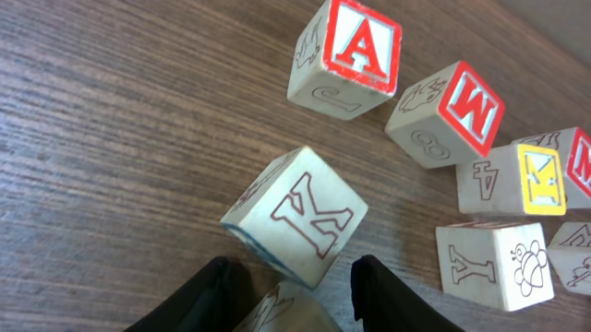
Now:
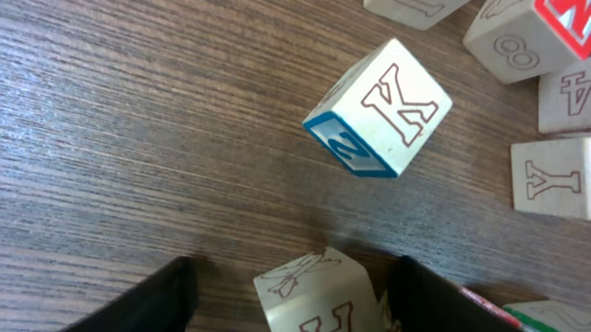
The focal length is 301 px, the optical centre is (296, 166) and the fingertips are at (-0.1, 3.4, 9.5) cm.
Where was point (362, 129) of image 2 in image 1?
[272, 245]
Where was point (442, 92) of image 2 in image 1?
[358, 197]
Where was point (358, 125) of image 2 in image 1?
[268, 241]
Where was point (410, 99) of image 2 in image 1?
[324, 207]
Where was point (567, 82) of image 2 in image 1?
[477, 169]
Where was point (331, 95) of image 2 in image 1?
[244, 201]
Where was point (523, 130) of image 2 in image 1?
[445, 212]
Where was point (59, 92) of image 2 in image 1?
out of view
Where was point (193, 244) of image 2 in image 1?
out of view
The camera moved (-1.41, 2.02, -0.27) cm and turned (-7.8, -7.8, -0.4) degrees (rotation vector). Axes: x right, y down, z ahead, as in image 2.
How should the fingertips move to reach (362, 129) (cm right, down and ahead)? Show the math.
Match in image 1: (272, 245)
Lens distortion: small
With the camera's turn undone = (272, 245) rotated by (7.8, 7.8, 0.4) degrees = (313, 202)
Shift in y = 202 - 129 = 73 px
Pixels from centre = 202 - 166 = 36 px
Depth = (focal length * move down - pixels from centre * move ahead) / shift = (301 * 2.02 - 36 * (-0.27)) / 73 = (608.02 - (-9.72)) / 73 = 617.74 / 73 = 8.5 cm
Right of the camera = (x - centre x) * depth / focal length = (362 - 296) * 8.5 / 301 = 1.9 cm
Down from the camera = (y - centre y) * depth / focal length = (129 - 166) * 8.5 / 301 = -1.0 cm
From the fingertips = (right, down, depth) - fingertips = (1.9, -1.0, 8.5) - (-0.1, 3.4, 9.5) = (2.0, -4.4, -1.0) cm
Between the fingers? no
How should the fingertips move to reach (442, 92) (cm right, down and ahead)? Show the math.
Match in image 1: (358, 197)
Lens distortion: small
With the camera's turn undone = (358, 197) rotated by (7.8, 7.8, 0.4) degrees = (402, 157)
Shift in y = 157 - 92 = 65 px
Pixels from centre = 157 - 166 = -9 px
Depth = (focal length * move down - pixels from centre * move ahead) / shift = (301 * 2.02 - (-9) * (-0.27)) / 65 = (608.02 - 2.43) / 65 = 605.59 / 65 = 9.3 cm
Right of the camera = (x - centre x) * depth / focal length = (442 - 296) * 9.3 / 301 = 4.5 cm
Down from the camera = (y - centre y) * depth / focal length = (92 - 166) * 9.3 / 301 = -2.3 cm
From the fingertips = (right, down, depth) - fingertips = (4.5, -2.3, 9.3) - (-0.1, 3.4, 9.5) = (4.6, -5.7, -0.2) cm
Between the fingers? no
